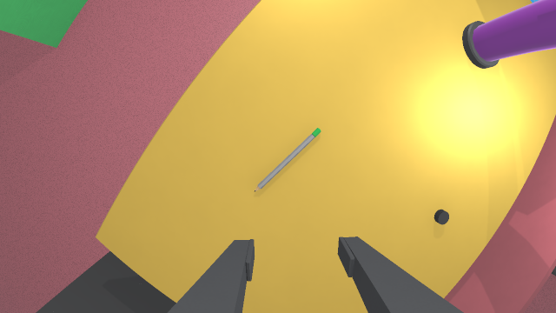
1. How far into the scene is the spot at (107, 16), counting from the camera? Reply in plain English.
The distance from the camera to the spot at (107, 16) is 123.9 cm.
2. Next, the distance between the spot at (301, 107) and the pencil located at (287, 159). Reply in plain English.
A string stretched from the spot at (301, 107) to the pencil located at (287, 159) would measure 8.0 cm.
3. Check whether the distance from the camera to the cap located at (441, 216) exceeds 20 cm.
Yes
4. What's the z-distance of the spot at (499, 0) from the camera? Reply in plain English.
The spot at (499, 0) lies at roughly 38.7 cm from the camera.
